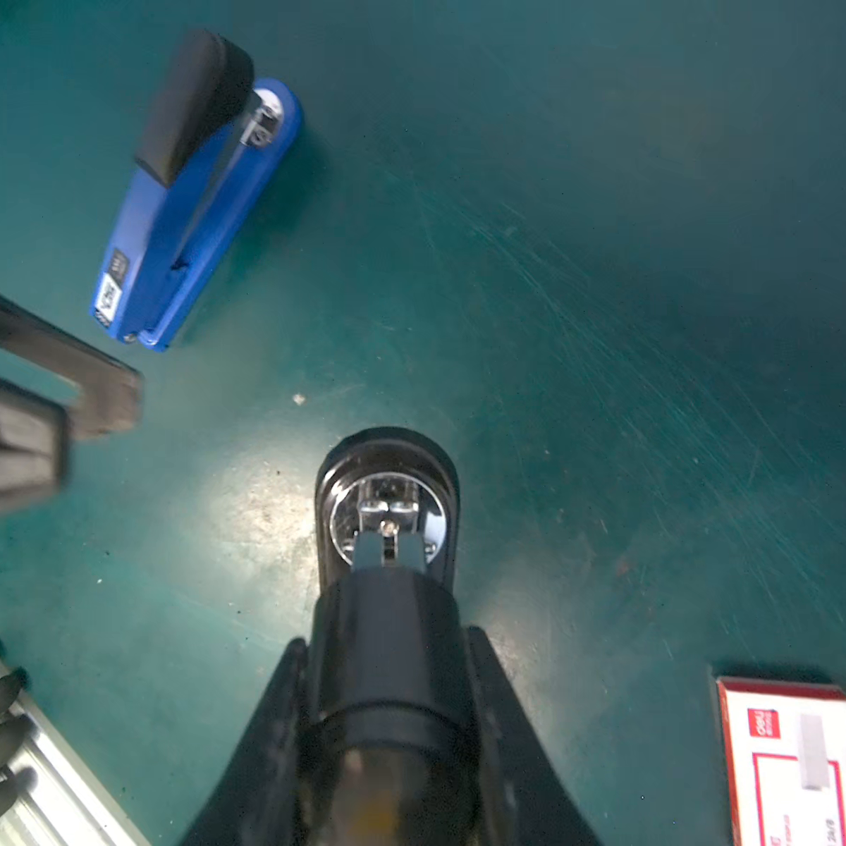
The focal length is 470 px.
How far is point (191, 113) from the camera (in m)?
0.206
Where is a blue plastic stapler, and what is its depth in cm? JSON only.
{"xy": [196, 212], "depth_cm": 24.0}
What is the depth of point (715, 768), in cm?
19.1
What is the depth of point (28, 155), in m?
0.312
